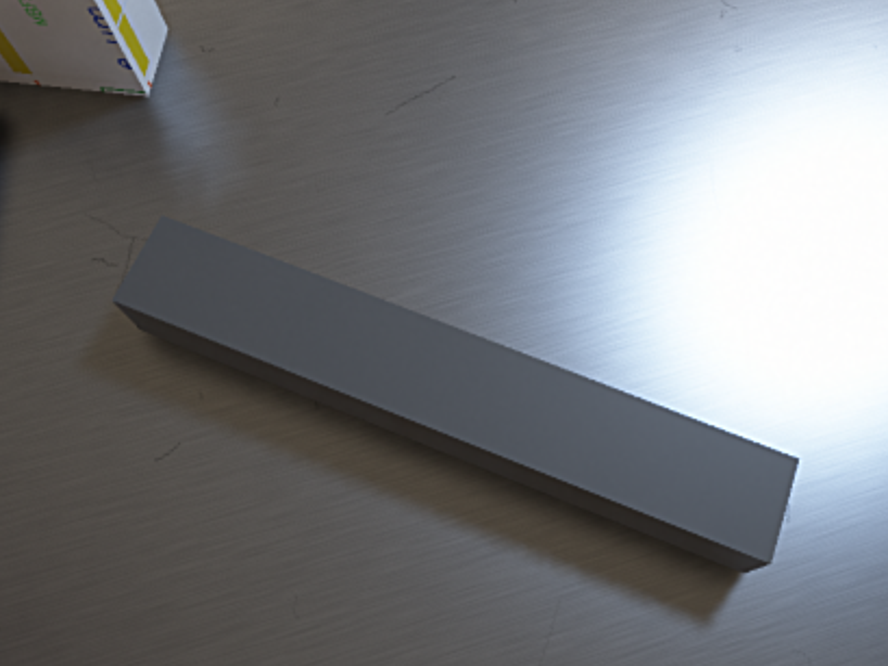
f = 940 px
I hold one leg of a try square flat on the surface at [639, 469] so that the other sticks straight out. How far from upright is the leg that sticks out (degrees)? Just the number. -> 0
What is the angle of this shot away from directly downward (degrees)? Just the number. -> 20
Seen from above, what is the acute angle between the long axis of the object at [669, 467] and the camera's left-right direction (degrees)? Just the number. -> 23
